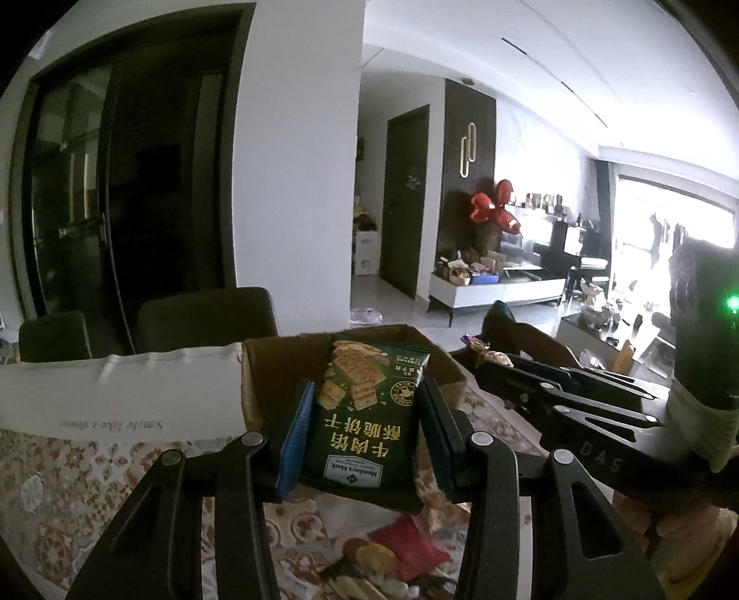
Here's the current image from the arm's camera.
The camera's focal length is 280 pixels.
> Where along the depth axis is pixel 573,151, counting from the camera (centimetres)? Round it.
278 cm
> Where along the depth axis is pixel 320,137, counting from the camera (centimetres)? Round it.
116 cm
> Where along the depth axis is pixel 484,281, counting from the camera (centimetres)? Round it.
241 cm
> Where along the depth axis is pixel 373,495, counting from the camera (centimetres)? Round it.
9 cm
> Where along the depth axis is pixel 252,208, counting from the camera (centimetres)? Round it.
118 cm
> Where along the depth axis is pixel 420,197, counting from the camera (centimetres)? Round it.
273 cm
